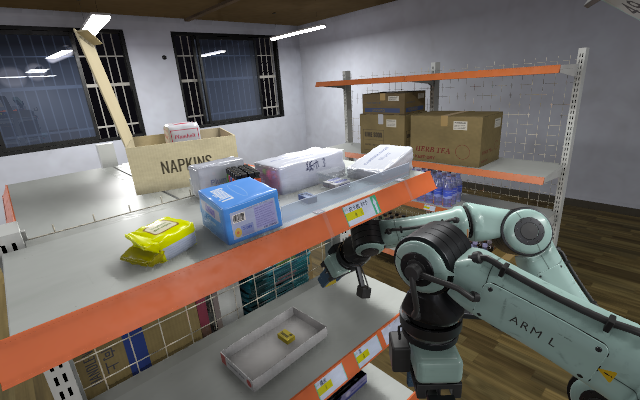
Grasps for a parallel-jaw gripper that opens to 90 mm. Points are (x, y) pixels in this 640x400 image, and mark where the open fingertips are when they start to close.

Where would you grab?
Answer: [[275, 344], [299, 336]]

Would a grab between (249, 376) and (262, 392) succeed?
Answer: No

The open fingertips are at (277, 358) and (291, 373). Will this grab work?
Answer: Yes

